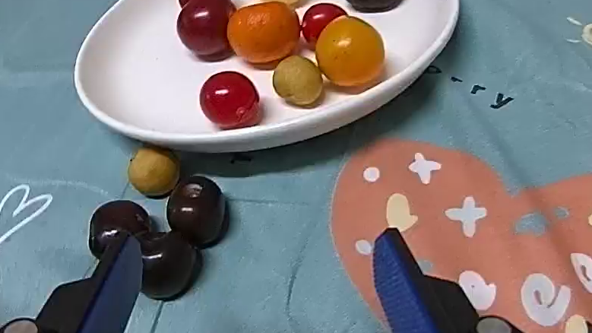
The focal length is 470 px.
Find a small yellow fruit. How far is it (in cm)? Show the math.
Position in the image: (297, 81)
Edge pixels: (282, 97), (315, 64)
Apparent span = √((315 - 282)² + (97 - 64)²) = 47 px
Real span ≈ 2.4 cm
Depth = focal length × real span / apparent span = 470 × 2.4 / 47 = 24.0 cm
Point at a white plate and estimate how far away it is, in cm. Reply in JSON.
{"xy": [137, 78], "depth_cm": 31.8}
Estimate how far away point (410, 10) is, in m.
0.299
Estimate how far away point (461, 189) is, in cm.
19.3
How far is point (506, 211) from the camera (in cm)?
17.5
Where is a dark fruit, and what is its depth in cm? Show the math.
Position in the image: (196, 212)
Edge pixels: (172, 192), (223, 225)
Apparent span = √((223 - 172)² + (225 - 192)²) = 61 px
Real span ≈ 2.8 cm
Depth = focal length × real span / apparent span = 470 × 2.8 / 61 = 21.6 cm
